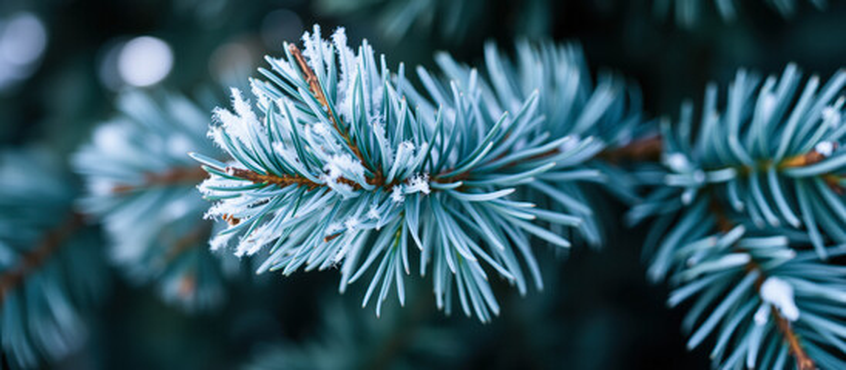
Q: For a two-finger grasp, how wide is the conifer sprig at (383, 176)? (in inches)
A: about 2.1 inches
